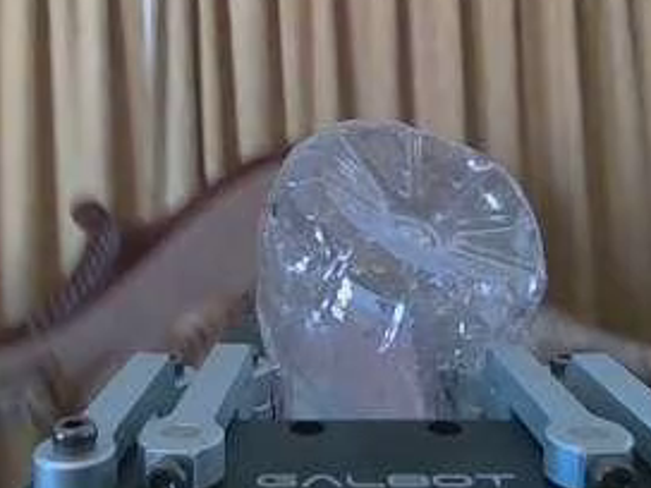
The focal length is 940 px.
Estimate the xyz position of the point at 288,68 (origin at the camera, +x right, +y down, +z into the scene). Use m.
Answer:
(-0.102, -0.491, 2.567)

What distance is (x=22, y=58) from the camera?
239.2 cm

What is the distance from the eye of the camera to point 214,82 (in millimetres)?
2512

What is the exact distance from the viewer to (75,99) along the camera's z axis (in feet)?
7.895

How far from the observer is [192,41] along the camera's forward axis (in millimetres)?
2472

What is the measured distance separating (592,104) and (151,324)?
1516 mm

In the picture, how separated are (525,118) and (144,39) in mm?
1107

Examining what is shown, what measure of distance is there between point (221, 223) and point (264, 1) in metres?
0.850

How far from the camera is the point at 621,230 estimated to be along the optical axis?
9.109ft

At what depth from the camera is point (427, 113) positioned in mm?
2578

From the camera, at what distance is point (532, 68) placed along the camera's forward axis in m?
2.708

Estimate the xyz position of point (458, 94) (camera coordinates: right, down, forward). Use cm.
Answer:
(38.0, -43.0, 265.3)

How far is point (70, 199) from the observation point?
7.996ft

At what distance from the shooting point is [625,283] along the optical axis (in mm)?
2783

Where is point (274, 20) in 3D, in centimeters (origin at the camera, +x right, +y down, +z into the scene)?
(-14.2, -62.3, 255.0)

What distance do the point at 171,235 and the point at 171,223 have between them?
0.026 metres
